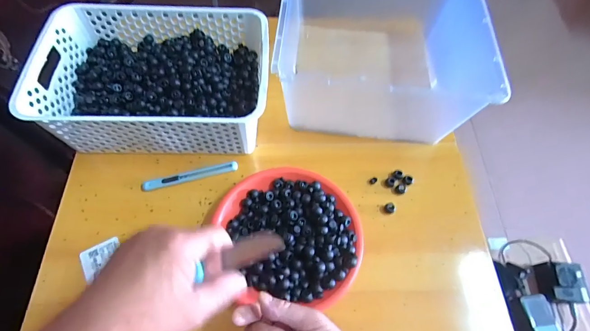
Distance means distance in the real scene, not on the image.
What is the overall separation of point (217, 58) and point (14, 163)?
17.05 inches

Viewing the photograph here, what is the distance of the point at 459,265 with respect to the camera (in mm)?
442

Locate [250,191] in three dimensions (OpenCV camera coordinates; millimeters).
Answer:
(-61, 36, 455)

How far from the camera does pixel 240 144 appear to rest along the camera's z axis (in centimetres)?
47.6

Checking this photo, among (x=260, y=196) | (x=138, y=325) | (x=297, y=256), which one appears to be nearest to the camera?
(x=138, y=325)

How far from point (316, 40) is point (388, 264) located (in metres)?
0.439

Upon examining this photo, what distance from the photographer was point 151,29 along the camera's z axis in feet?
1.696

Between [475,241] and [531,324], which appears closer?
[475,241]

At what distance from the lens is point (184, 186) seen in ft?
1.565

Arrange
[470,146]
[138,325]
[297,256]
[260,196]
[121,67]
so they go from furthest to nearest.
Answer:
[470,146], [121,67], [260,196], [297,256], [138,325]

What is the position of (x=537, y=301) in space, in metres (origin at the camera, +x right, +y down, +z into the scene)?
(0.476, 0.266, 0.640)

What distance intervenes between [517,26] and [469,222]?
167.6 cm

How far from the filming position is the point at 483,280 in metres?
0.433

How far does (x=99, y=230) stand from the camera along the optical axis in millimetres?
447

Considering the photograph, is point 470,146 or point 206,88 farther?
point 470,146

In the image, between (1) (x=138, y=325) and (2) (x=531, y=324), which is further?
(2) (x=531, y=324)

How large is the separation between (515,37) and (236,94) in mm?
1761

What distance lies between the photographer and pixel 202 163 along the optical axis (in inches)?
19.88

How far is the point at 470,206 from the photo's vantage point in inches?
19.26

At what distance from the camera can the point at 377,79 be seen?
0.591 metres

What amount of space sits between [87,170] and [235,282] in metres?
0.339

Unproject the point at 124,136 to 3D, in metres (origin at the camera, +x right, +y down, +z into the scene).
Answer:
(-0.232, -0.039, 0.443)

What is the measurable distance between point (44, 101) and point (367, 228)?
47.7 cm
